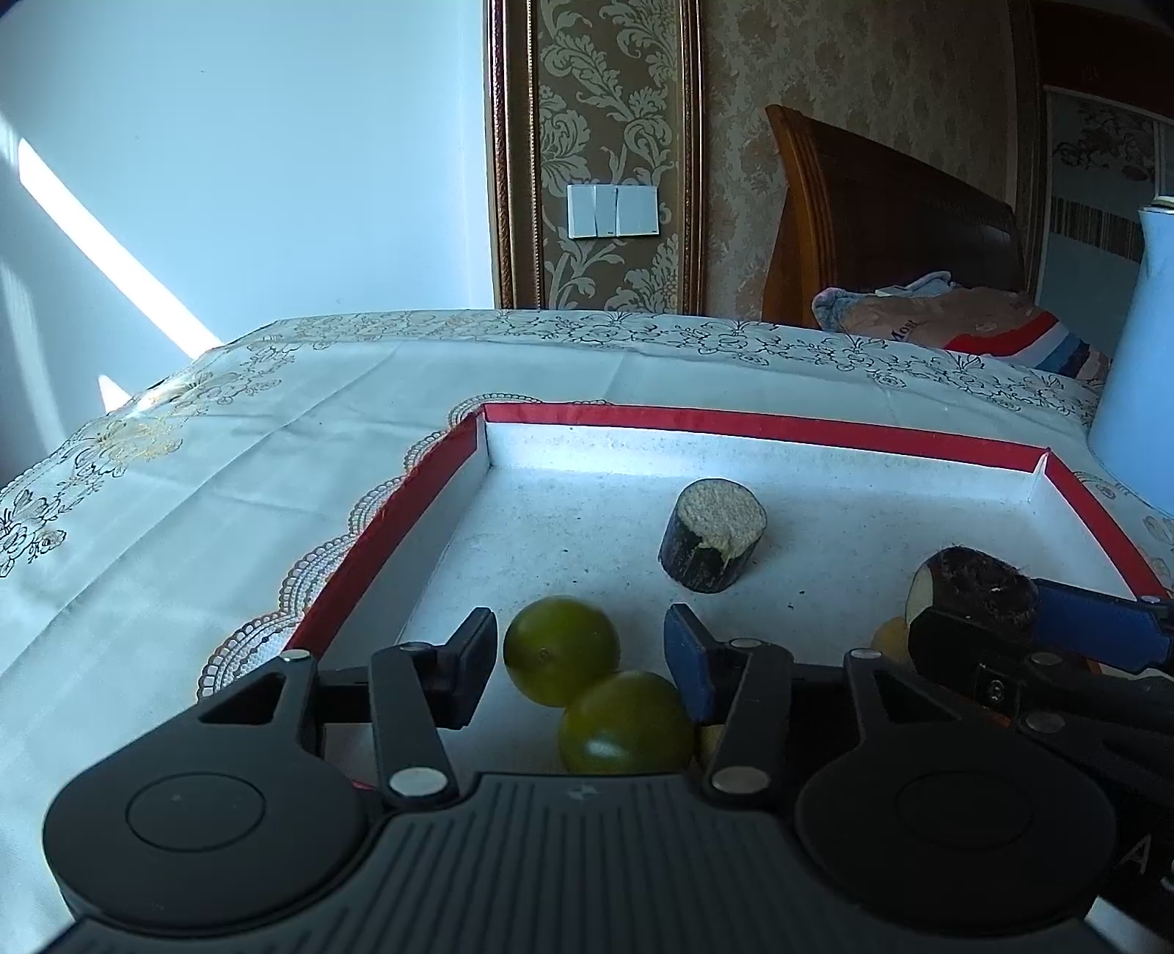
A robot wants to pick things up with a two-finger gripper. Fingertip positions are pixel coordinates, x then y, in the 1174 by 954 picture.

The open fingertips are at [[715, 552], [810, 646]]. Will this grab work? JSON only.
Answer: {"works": false, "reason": "finger_hits_object"}

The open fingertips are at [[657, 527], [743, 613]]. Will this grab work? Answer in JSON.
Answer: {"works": true}

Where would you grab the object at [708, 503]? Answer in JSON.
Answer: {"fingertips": [[633, 548], [784, 572]]}

